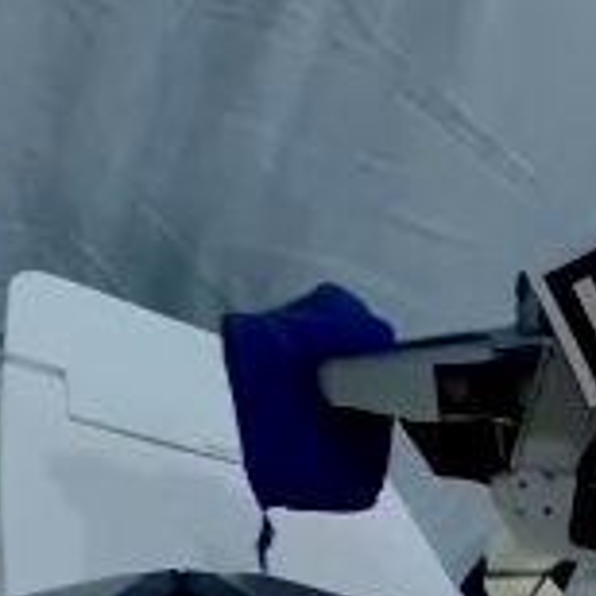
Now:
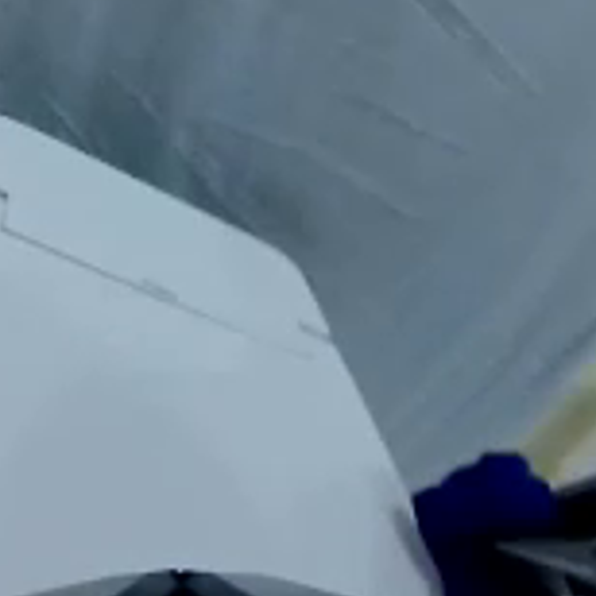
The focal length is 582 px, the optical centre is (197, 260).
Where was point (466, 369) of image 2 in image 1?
hidden
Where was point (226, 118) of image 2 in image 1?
[252, 243]
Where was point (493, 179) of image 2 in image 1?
[505, 271]
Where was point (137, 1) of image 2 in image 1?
[161, 138]
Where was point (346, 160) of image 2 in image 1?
[368, 271]
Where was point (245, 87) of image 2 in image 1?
[270, 212]
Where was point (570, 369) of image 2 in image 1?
hidden
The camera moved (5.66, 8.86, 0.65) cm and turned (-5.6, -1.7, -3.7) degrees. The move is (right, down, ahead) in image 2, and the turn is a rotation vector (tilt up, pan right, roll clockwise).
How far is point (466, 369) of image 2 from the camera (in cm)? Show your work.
In image 1: hidden, so can't triangulate
Estimated depth ≈ 103.2 cm
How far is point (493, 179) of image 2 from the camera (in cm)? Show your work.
In image 1: (505, 271)
Lens distortion: too large to triangulate
Estimated depth ≈ 81.5 cm
